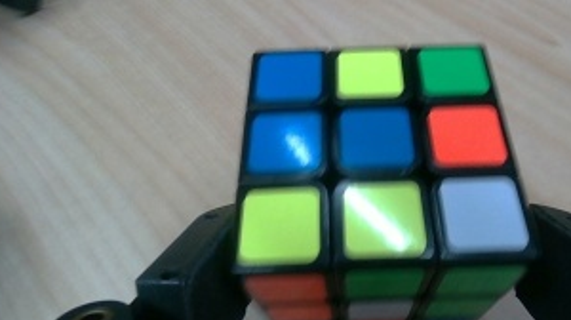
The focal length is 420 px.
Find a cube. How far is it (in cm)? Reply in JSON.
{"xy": [379, 187], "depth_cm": 7.6}
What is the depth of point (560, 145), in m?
0.152
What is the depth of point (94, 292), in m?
0.129
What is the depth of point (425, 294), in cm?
8.7
